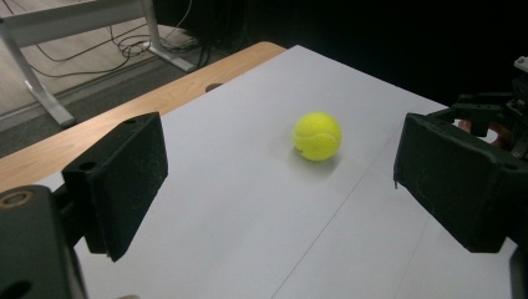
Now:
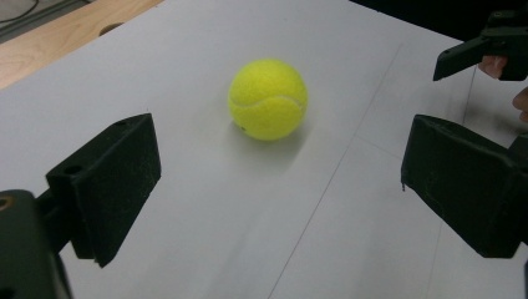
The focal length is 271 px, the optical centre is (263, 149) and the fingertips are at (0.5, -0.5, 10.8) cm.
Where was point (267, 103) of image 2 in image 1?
[318, 136]
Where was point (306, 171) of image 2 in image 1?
[338, 182]
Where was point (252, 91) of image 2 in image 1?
[309, 129]
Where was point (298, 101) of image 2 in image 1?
[335, 137]
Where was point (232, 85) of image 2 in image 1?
[296, 125]
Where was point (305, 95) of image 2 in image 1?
[340, 134]
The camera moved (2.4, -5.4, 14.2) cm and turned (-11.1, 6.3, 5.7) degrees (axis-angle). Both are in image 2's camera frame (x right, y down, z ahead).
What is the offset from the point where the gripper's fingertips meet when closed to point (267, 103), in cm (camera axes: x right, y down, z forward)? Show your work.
Match in image 1: (318, 136)
Lens distortion: small
With the camera's turn undone = (318, 136) rotated by (11.1, -6.3, -5.7) degrees = (284, 79)
Shift in y = 79 - 103 = -24 px
Pixels from centre = 79 - 149 = -70 px
Depth = (focal length · move down - pixels from centre · move ahead) / shift = (271 · (-5.4) - (-70) · 14.2) / (-24) = (-1463.4 - (-994)) / (-24) = -469.4 / (-24) = 19.6 cm
Right of the camera = (x - centre x) · depth / focal length = (267 - 263) · 19.6 / 271 = 0.3 cm
Down from the camera = (y - centre y) · depth / focal length = (103 - 149) · 19.6 / 271 = -3.3 cm
Offset = (right, down, depth) - fingertips = (0.3, -3.3, 19.6) - (0.5, -0.5, 10.8) = (-0.2, -2.8, 8.8) cm
Would the fingertips close on that exact spot? no
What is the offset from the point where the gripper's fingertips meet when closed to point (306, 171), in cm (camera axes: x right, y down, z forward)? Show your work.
Match in image 1: (338, 182)
Lens distortion: small
With the camera's turn undone = (338, 182) rotated by (11.1, -6.3, -5.7) degrees = (307, 123)
Shift in y = 123 - 171 = -48 px
Pixels from centre = 123 - 149 = -26 px
Depth = (focal length · move down - pixels from centre · move ahead) / shift = (271 · (-5.4) - (-26) · 14.2) / (-48) = (-1463.4 - (-369.2)) / (-48) = -1094.2 / (-48) = 22.8 cm
Right of the camera = (x - centre x) · depth / focal length = (306 - 263) · 22.8 / 271 = 3.6 cm
Down from the camera = (y - centre y) · depth / focal length = (171 - 149) · 22.8 / 271 = 1.9 cm
Offset = (right, down, depth) - fingertips = (3.6, 1.9, 22.8) - (0.5, -0.5, 10.8) = (3.1, 2.4, 12.0) cm
Would the fingertips close on that exact spot? no
